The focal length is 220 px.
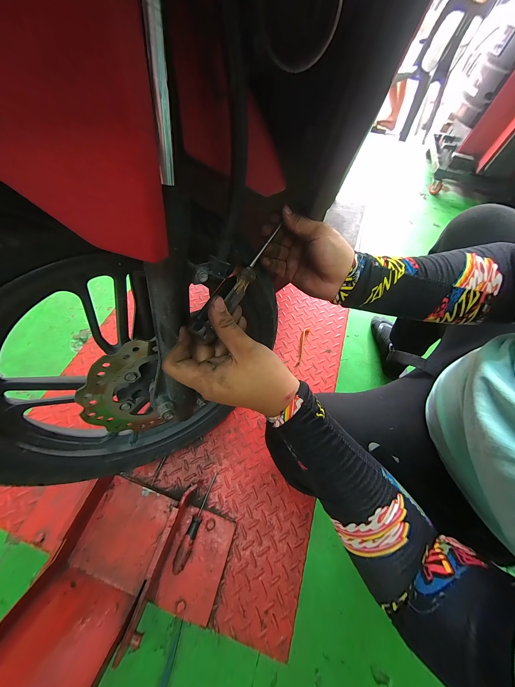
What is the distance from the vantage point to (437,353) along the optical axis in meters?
0.42

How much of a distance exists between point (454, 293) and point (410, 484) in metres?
0.27

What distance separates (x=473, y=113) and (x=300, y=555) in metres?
2.14

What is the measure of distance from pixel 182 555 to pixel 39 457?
32.0 centimetres

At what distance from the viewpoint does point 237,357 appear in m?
0.21

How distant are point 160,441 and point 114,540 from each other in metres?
0.21

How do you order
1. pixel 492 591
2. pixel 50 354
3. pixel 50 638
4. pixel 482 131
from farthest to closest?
pixel 482 131 → pixel 50 354 → pixel 50 638 → pixel 492 591

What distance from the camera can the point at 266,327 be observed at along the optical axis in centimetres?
39.7

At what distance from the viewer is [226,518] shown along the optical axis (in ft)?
1.52

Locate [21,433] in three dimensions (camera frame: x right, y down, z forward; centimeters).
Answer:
(-31.1, 11.9, 28.7)

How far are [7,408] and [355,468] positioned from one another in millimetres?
410

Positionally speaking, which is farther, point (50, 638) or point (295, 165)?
point (50, 638)

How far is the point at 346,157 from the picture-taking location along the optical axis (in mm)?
269

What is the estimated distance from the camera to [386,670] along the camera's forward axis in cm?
49.6

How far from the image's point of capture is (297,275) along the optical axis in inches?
12.67

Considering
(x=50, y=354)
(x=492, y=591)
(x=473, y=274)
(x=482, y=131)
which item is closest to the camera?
(x=492, y=591)

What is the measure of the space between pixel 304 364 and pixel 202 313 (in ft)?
1.53

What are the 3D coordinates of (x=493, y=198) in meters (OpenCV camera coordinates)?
(1.561, -0.957, 1.439)

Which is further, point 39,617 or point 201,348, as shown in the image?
point 39,617

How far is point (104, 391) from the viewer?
0.919ft

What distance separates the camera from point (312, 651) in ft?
1.58

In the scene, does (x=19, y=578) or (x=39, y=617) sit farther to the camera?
(x=19, y=578)

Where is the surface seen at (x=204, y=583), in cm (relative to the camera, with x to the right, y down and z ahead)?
(-10.1, 46.1, 41.7)
